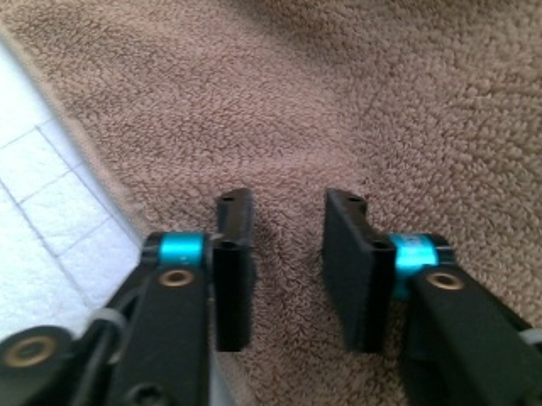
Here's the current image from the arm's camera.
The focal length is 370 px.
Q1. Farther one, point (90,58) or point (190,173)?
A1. point (90,58)

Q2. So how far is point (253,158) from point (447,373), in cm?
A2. 7.2 centimetres

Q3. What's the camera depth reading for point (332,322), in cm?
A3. 8.7 centimetres

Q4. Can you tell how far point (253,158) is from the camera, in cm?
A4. 10.8 centimetres

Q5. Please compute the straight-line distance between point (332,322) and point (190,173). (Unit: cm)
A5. 5.4 centimetres

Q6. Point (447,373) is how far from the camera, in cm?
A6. 5.7 centimetres

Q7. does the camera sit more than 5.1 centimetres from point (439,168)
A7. yes

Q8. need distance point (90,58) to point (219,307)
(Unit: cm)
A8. 11.2 centimetres

